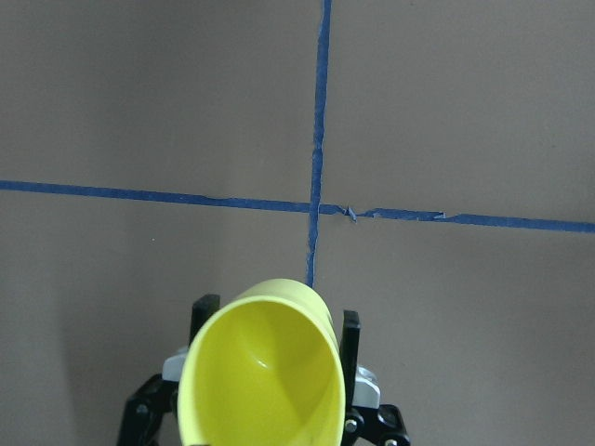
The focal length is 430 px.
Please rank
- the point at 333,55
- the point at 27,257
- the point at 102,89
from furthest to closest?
the point at 27,257, the point at 102,89, the point at 333,55

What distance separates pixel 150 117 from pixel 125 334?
242 millimetres

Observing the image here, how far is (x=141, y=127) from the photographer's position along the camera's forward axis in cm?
41.9

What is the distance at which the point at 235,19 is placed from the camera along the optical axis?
1.269ft

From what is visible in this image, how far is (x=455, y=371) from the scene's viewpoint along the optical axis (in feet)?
1.505

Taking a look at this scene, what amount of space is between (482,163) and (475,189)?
2.5 cm

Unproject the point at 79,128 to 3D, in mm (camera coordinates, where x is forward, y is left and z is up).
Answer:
(425, 217, 92)

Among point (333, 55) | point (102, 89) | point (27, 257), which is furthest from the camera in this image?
point (27, 257)

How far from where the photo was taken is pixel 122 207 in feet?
1.451

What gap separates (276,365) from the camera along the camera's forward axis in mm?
225

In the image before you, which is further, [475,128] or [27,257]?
[27,257]

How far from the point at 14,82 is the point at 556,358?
613mm

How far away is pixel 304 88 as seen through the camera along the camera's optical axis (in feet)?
1.303

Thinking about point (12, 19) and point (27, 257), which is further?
point (27, 257)

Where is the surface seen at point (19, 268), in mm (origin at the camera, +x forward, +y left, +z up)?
(471, 307, -51)

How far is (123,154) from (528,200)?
395 mm

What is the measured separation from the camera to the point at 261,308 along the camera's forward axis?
0.721 ft

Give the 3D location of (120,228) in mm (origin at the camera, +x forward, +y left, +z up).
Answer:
(449, 186, -7)

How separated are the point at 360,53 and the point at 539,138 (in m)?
0.181

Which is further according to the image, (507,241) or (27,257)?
(27,257)

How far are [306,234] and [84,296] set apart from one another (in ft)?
0.842

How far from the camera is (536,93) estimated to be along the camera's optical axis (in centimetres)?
38.2

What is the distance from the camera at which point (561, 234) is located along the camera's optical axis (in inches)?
16.22
